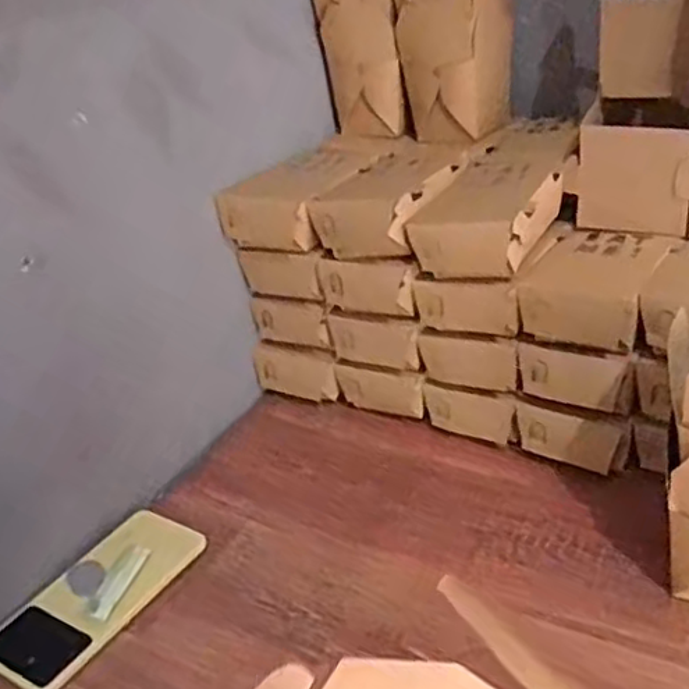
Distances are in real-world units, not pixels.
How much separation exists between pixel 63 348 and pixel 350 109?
0.379 meters

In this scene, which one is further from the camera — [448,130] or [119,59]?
[448,130]

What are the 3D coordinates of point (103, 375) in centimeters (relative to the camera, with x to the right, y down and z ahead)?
(-20.5, 2.6, 69.3)

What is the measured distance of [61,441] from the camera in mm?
665

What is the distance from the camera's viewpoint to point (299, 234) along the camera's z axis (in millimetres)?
693

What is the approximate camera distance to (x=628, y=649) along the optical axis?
20.22 inches

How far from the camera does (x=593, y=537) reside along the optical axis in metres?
0.598

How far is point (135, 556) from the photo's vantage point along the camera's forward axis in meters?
0.616

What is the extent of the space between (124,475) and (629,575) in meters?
0.422

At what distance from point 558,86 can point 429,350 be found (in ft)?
1.085

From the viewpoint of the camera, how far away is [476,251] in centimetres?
62.7

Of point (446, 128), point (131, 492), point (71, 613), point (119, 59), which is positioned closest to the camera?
point (71, 613)

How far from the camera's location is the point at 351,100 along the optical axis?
825 millimetres

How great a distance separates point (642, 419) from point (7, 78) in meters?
0.523

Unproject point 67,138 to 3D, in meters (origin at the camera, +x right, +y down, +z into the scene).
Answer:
(-0.214, -0.159, 0.628)

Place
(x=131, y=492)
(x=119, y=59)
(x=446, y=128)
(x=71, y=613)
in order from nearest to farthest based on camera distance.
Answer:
1. (x=71, y=613)
2. (x=119, y=59)
3. (x=131, y=492)
4. (x=446, y=128)

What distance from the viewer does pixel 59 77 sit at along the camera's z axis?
601 millimetres

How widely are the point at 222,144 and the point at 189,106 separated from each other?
1.98 inches

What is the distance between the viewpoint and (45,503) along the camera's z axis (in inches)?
25.87

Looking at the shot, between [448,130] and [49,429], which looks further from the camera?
[448,130]

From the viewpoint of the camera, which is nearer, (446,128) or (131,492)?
(131,492)

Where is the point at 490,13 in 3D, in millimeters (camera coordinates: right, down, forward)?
(136, -308, 747)

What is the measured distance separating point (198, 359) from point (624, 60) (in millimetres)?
467
